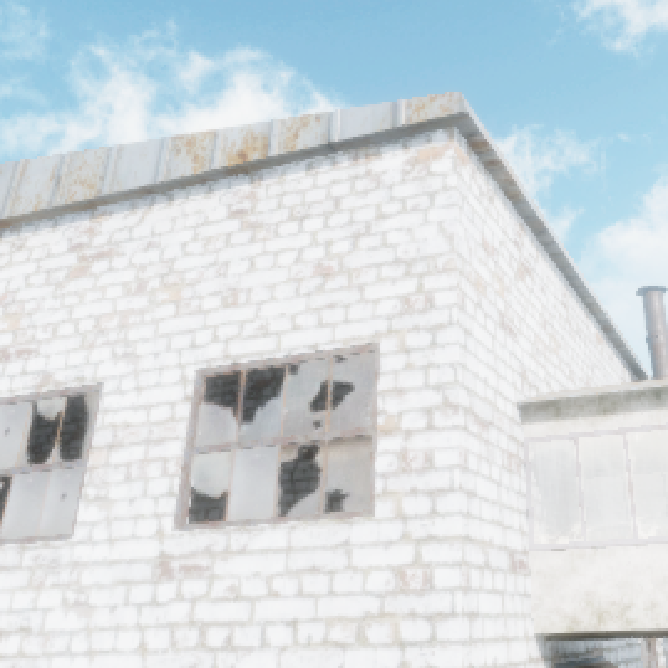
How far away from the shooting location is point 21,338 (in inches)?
554

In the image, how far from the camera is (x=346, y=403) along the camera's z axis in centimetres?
2160

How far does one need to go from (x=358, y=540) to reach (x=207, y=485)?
13530 millimetres

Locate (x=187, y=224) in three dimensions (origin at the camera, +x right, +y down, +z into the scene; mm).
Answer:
(-2232, -1805, 13096)

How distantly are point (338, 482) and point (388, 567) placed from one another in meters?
11.3

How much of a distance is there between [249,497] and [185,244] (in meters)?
10.7

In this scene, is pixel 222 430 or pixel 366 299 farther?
pixel 222 430

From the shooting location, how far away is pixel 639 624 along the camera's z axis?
34.5 ft

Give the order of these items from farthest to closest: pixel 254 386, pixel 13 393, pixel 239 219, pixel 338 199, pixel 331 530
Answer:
1. pixel 254 386
2. pixel 13 393
3. pixel 239 219
4. pixel 338 199
5. pixel 331 530

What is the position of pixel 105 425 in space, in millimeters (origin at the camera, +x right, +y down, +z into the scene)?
(-3118, 1176, 12565)

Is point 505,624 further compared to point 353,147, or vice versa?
point 353,147

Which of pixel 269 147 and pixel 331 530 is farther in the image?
pixel 269 147

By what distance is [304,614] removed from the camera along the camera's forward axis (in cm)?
1010

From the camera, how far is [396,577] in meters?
9.64

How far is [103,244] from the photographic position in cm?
1389

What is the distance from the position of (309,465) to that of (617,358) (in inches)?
331

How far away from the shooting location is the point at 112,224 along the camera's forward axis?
1394 cm

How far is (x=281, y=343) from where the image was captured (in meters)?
11.5

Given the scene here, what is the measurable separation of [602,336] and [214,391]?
1097 cm

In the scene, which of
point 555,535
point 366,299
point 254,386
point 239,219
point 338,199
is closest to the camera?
point 366,299

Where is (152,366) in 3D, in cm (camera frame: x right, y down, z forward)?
(-251, 36, 1249)

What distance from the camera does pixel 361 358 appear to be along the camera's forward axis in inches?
857

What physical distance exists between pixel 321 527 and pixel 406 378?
1997 millimetres
